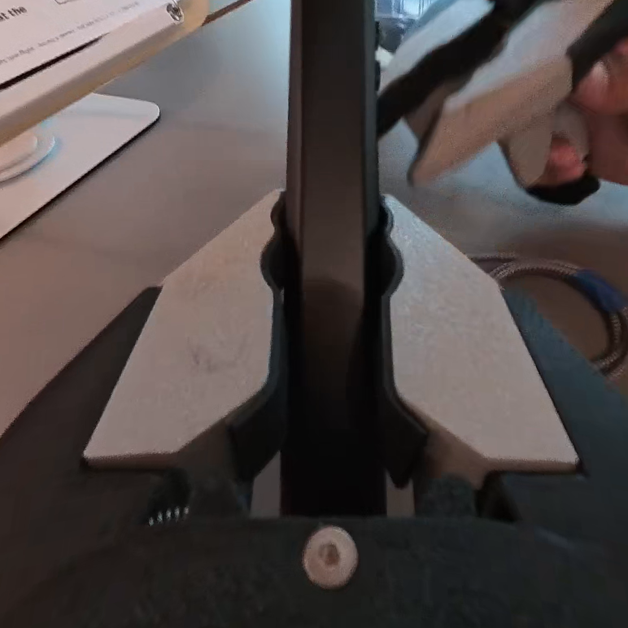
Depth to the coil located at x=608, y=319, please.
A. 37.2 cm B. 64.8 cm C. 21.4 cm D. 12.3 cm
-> C. 21.4 cm
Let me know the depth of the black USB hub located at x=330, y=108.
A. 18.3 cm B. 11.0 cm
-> B. 11.0 cm
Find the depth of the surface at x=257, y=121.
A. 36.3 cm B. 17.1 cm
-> A. 36.3 cm
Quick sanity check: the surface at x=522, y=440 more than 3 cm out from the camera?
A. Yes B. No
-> A. Yes
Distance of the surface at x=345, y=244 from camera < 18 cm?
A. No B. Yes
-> B. Yes
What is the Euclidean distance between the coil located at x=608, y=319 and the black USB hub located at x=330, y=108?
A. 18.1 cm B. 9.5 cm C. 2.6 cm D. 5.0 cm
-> A. 18.1 cm
